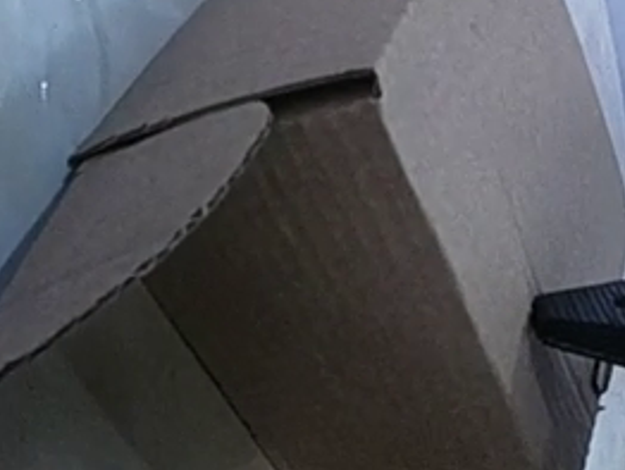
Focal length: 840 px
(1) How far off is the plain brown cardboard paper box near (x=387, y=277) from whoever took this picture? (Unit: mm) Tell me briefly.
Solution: Approximately 131 mm.
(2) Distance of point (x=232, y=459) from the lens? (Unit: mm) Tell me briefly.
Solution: I'd say 165 mm.
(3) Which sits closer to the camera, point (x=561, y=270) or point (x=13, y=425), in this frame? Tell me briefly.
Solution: Point (x=13, y=425).
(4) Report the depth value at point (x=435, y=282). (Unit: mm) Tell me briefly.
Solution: 129 mm.
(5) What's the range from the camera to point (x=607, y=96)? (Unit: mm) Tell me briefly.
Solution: Roughly 527 mm from the viewpoint.
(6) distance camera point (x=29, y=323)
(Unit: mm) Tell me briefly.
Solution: That's 109 mm.
